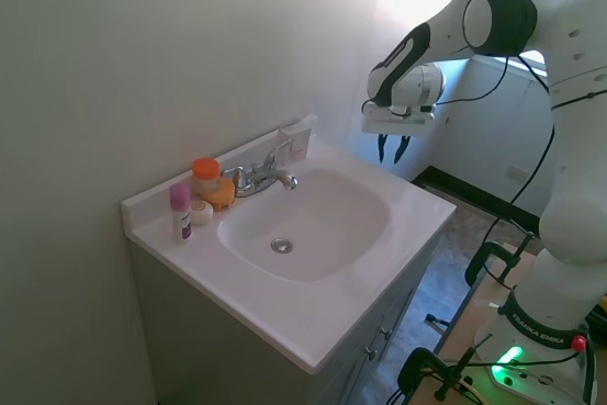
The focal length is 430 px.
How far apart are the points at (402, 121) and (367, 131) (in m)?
0.097
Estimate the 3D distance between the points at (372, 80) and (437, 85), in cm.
14.9
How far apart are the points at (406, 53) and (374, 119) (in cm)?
30.3
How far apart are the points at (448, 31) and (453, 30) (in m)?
0.012
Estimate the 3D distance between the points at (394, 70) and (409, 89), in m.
0.082
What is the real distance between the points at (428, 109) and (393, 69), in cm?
24.9
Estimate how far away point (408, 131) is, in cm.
119.8
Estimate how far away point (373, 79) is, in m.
0.998
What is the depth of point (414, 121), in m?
1.180
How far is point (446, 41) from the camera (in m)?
0.811
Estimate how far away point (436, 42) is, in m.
0.822
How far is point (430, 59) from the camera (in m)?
0.858
